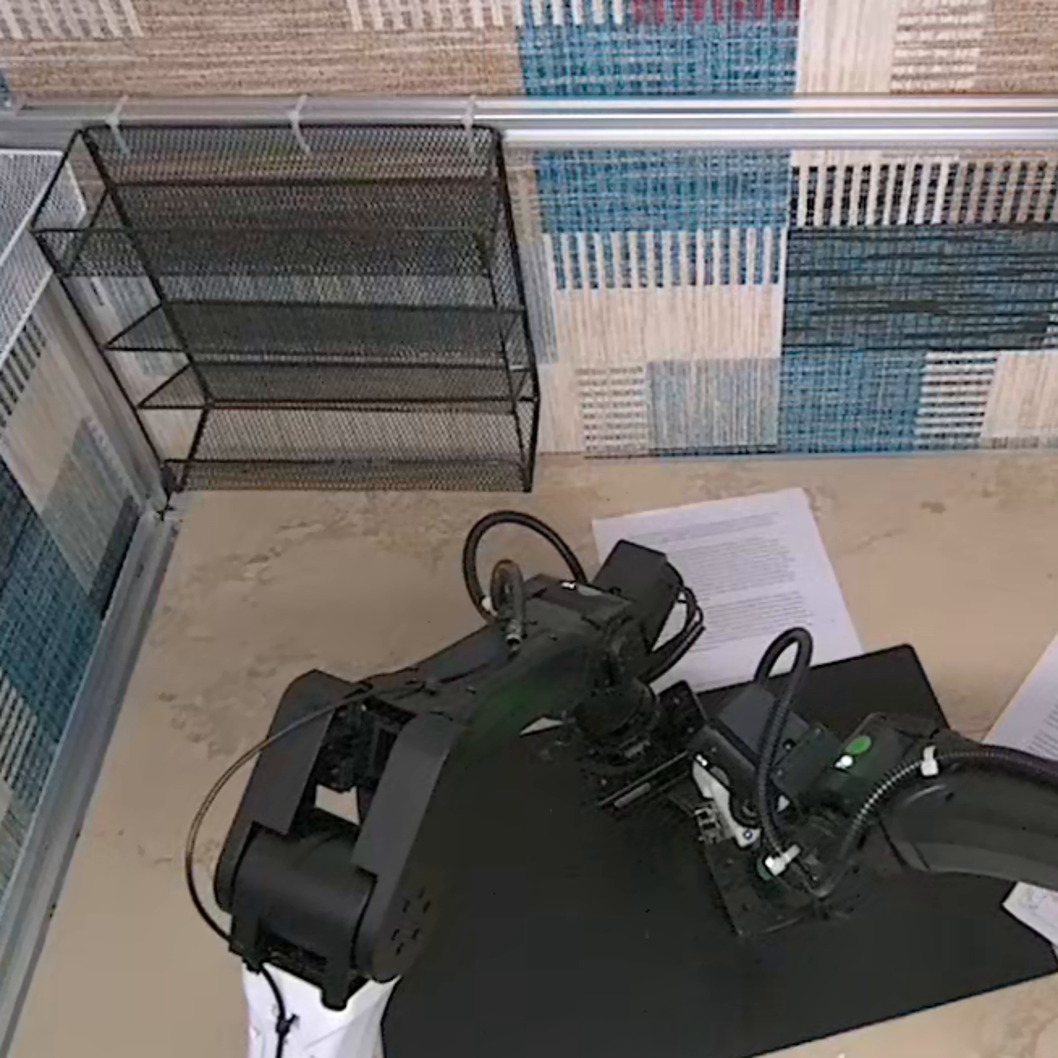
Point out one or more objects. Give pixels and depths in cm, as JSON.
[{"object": "black wire mesh shelf", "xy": [280, 308], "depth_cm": 112.6}]
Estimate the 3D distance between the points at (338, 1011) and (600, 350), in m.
0.732
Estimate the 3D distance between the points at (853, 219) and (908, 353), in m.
0.169
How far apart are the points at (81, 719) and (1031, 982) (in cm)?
84.6
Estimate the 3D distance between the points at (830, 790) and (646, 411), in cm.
64.5
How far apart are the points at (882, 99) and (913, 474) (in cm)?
37.2
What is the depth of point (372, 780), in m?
0.612
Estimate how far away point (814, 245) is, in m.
1.091
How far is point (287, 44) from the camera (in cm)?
92.8
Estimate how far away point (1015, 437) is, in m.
1.268
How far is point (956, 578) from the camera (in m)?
1.145
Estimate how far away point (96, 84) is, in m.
0.948
